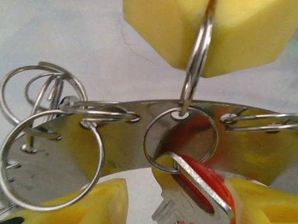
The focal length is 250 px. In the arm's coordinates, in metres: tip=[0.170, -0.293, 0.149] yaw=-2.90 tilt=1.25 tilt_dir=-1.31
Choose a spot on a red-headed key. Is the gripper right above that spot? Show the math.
Red-headed key: at (206, 197)
Spot straight below the gripper: (176, 190)
Error right in the picture ≈ 0.011 m
Error up in the picture ≈ -0.009 m
Picture right, in the arm's axes = (cos(yaw), sin(yaw)) = (cos(-2.90), sin(-2.90)) = (-0.971, -0.239)
Picture up, in the arm's axes = (-sin(yaw), cos(yaw)) = (0.239, -0.971)
Move = error right × picture right + error up × picture up = 0.011 × (-0.971, -0.239) + (-0.009) × (0.239, -0.971) = (-0.013, 0.006) m
New position = tip + move = (0.170, -0.293) + (-0.013, 0.006) = (0.157, -0.287) m
Distance to move = √((-0.013)² + 0.006²) = 0.014 m
Lined up (within 0.02 m)? 0.014 < 0.02, so yes
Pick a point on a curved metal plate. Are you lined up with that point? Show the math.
Curved metal plate: at (265, 150)
Spot straight below the gripper: (176, 190)
Error right in the picture ≈ 0.036 m
Error up in the picture ≈ 0.012 m
Picture right, in the arm's axes = (cos(yaw), sin(yaw)) = (cos(-2.90), sin(-2.90)) = (-0.971, -0.239)
Picture up, in the arm's axes = (-sin(yaw), cos(yaw)) = (0.239, -0.971)
Move = error right × picture right + error up × picture up = 0.036 × (-0.971, -0.239) + 0.012 × (0.239, -0.971) = (-0.032, -0.020) m
New position = tip + move = (0.170, -0.293) + (-0.032, -0.020) = (0.138, -0.313) m
Distance to move = √((-0.032)² + (-0.020)²) = 0.038 m
Lined up (within 0.02 m)? 0.038 ≥ 0.02, so no
